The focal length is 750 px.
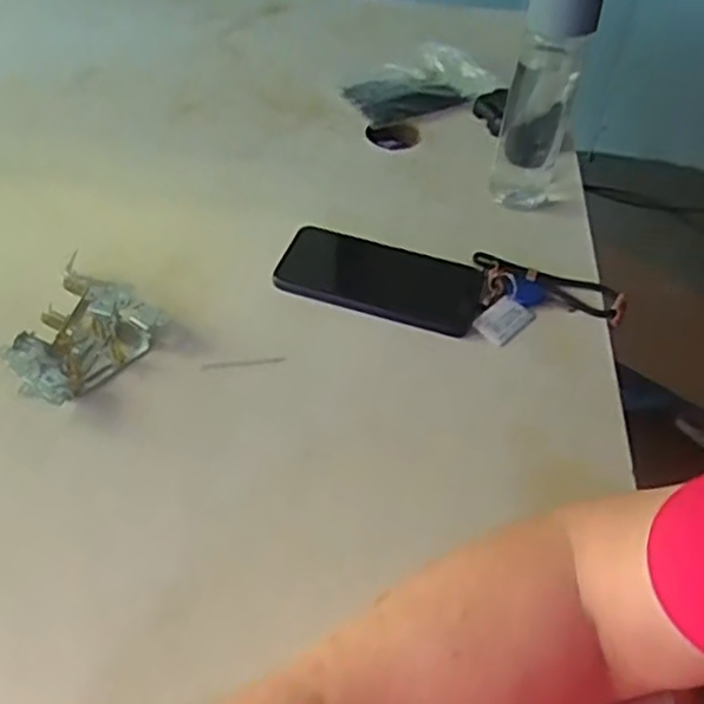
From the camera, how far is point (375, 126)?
814 mm

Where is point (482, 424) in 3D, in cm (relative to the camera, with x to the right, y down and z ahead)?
(9.3, 5.2, 53.8)

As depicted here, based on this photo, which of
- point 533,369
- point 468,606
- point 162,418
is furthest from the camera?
point 533,369

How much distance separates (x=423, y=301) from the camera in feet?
2.297

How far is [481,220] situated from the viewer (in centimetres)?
76.3

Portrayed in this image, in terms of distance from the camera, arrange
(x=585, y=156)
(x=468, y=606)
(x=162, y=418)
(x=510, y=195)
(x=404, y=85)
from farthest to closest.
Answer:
(x=585, y=156) > (x=404, y=85) > (x=510, y=195) > (x=162, y=418) > (x=468, y=606)

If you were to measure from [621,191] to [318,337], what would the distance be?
1918 mm

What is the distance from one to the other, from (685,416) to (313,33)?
0.694 meters

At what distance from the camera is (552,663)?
14.83 inches

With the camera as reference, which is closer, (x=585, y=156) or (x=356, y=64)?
(x=356, y=64)

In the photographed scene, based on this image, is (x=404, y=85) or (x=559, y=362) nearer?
(x=559, y=362)

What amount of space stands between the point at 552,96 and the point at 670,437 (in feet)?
1.702

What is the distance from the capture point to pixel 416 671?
359mm

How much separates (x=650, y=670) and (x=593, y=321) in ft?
1.026

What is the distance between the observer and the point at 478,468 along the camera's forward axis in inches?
20.36

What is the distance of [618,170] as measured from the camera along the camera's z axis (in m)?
2.314

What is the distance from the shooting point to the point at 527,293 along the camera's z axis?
63.4 centimetres

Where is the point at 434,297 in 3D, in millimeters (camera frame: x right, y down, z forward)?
(75, -50, 692)

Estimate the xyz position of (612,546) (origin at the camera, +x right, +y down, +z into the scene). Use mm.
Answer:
(130, 97, 375)

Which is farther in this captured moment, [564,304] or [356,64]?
[356,64]

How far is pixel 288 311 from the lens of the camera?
2.004 ft

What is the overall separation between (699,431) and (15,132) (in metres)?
0.896
